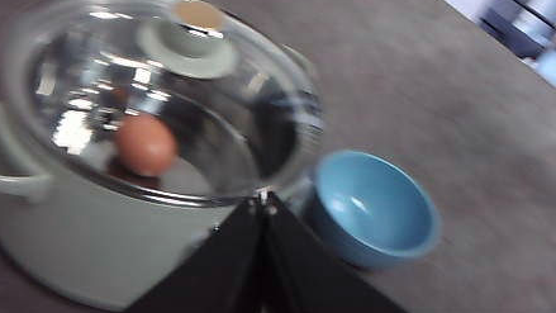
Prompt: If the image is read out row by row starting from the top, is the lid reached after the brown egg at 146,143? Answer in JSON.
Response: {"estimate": "no"}

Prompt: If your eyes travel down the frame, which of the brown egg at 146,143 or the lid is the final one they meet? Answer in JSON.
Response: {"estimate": "the brown egg"}

